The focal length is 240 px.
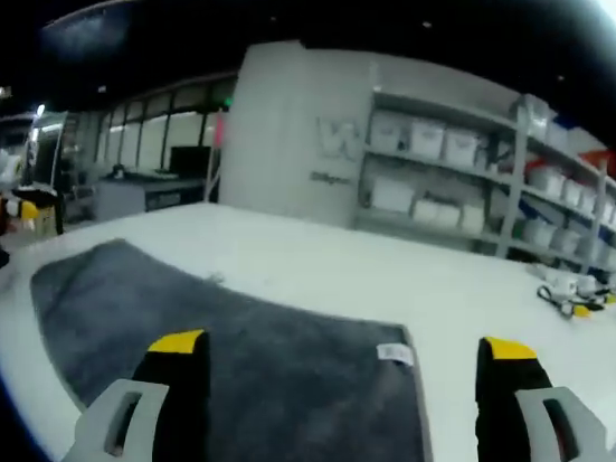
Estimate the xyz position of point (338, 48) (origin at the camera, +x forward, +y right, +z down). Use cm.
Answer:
(221.1, 28.3, -220.1)

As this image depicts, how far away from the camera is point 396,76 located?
2.192 metres

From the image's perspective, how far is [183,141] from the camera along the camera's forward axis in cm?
352.2

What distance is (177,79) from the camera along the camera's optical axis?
3.055 metres

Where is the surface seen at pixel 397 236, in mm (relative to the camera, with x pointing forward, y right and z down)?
(2507, 996, 64)

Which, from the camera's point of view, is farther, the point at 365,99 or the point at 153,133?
the point at 153,133

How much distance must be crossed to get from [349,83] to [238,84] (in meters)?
1.398

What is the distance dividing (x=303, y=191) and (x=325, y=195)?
26.7 cm

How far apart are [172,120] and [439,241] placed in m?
4.702

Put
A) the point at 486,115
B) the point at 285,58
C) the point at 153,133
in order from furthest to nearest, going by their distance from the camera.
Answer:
the point at 153,133
the point at 285,58
the point at 486,115

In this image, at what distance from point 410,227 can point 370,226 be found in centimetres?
45.8

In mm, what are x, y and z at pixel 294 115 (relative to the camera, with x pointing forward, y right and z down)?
(2572, -190, -1363)

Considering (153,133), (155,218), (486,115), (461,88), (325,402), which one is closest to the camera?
(325,402)

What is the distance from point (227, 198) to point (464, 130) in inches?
118.40

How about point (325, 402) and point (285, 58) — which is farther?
point (285, 58)

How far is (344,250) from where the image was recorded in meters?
0.715

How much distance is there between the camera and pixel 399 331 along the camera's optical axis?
1.074 feet

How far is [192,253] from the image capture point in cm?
53.0

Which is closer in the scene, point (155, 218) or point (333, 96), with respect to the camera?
point (155, 218)

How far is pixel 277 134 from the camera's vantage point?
2656 millimetres

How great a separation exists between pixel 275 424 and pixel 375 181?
219.4 centimetres

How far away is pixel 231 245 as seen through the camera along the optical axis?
2.045 feet

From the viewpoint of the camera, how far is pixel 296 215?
2816 mm
